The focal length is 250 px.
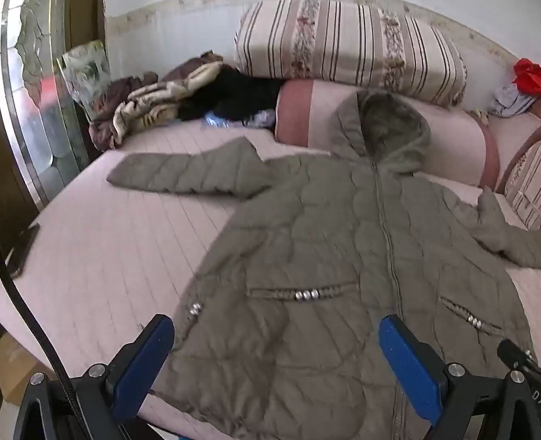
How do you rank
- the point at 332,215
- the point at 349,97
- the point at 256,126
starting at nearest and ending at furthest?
the point at 332,215 < the point at 349,97 < the point at 256,126

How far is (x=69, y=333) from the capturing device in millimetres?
215

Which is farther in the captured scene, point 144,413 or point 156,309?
point 156,309

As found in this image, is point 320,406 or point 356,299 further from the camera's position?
point 356,299

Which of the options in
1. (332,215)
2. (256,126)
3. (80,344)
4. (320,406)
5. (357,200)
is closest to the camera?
(320,406)

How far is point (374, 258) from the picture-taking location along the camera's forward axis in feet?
0.989

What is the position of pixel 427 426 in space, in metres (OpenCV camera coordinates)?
(0.136, 0.174, 0.126)

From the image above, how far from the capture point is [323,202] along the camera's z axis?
40.4 centimetres

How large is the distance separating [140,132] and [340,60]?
0.694 m

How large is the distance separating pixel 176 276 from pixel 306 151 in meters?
0.538

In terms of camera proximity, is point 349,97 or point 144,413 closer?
point 144,413

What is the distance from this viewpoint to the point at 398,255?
31.3 centimetres

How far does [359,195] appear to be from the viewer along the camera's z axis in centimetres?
44.1

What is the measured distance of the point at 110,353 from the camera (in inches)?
8.17

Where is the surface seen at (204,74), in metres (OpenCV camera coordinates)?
(-0.232, -0.515, 0.749)

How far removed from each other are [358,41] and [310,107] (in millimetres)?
286

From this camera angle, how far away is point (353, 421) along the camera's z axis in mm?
141

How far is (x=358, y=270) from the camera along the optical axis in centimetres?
27.9

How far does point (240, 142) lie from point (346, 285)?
360 mm

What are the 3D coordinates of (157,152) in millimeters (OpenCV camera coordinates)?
(-291, -178, 582)

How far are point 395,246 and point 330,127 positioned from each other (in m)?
0.377

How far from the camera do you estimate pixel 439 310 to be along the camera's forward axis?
22.6 cm

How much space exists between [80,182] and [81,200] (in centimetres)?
12.7
